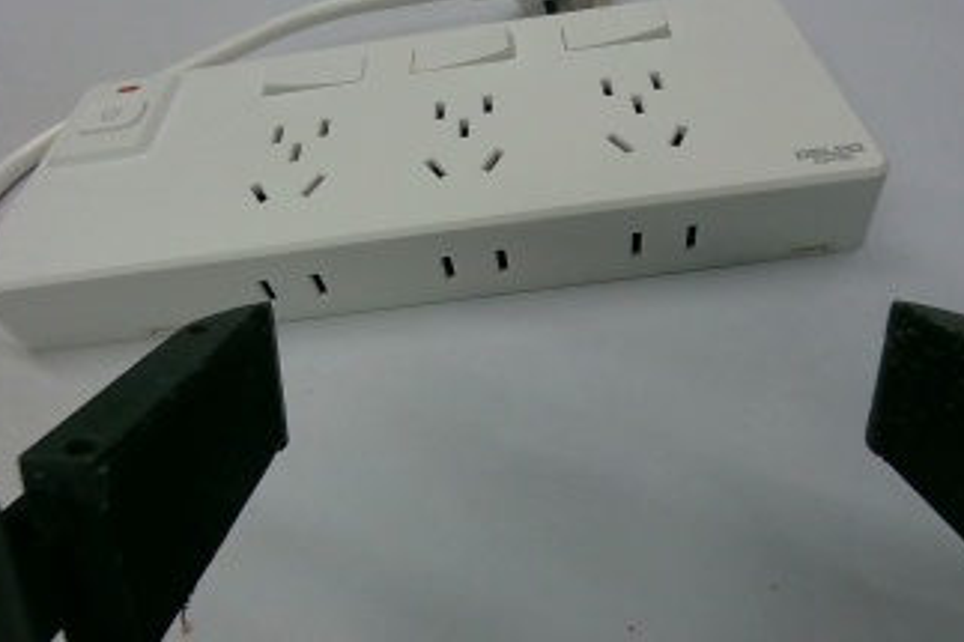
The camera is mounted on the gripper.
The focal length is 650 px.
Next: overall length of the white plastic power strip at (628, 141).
~20.9 cm
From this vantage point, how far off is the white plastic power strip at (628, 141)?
~15.3 cm
